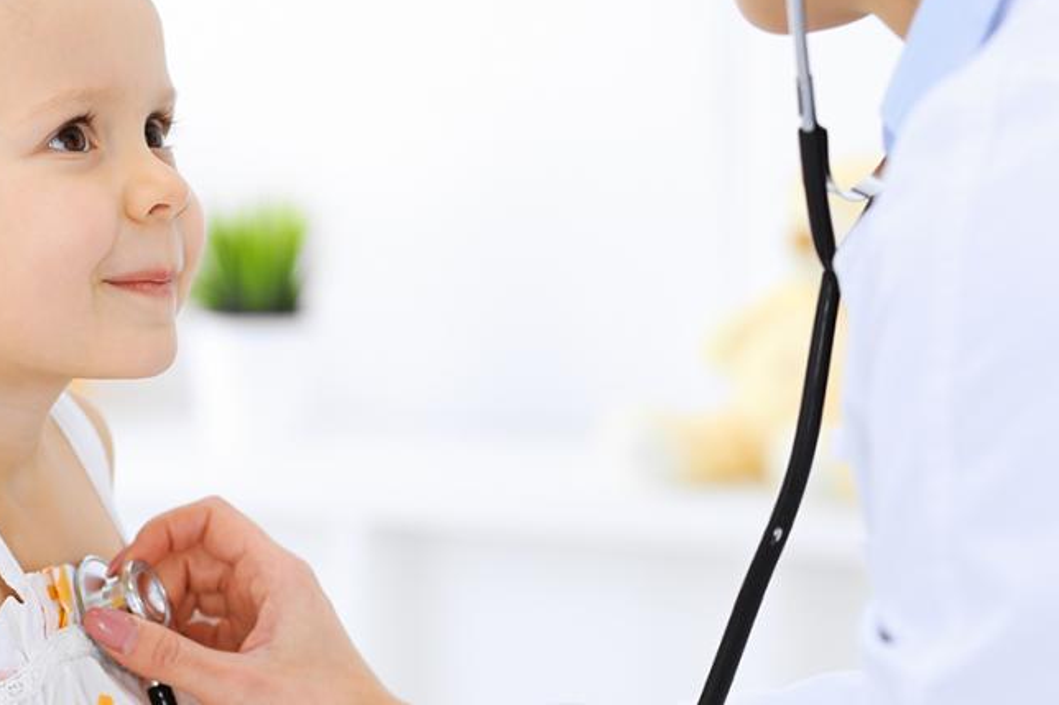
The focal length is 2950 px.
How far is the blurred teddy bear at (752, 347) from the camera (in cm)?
191.8
